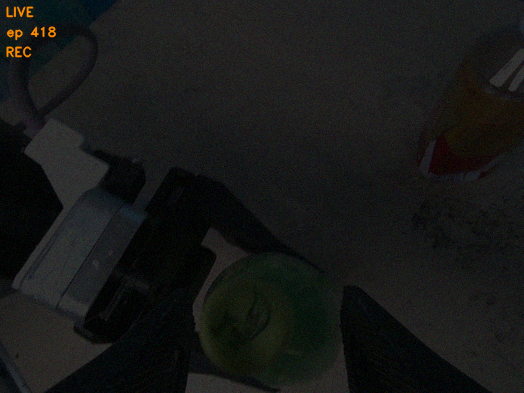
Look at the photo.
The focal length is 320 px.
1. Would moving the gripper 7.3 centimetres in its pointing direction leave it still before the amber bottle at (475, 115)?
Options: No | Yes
Yes
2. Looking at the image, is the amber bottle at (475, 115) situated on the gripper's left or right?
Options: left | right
right
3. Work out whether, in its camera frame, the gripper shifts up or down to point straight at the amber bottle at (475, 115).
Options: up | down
up
